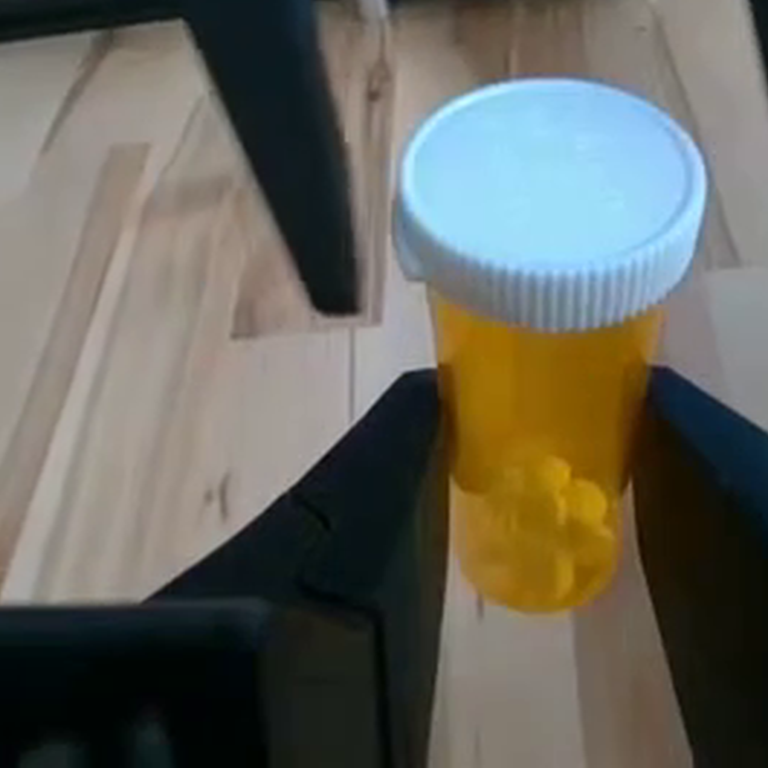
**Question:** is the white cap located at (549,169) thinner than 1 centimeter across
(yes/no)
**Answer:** No.

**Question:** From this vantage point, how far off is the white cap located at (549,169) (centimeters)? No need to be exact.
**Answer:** 8 centimeters.

